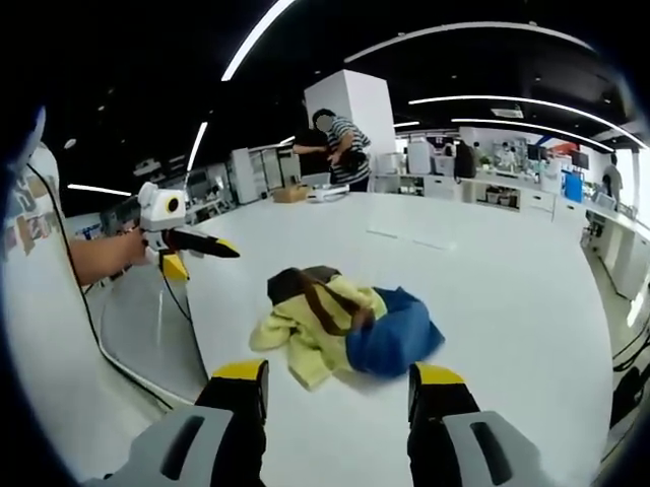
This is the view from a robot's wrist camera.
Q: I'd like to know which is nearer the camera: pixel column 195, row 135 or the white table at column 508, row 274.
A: That's the white table at column 508, row 274.
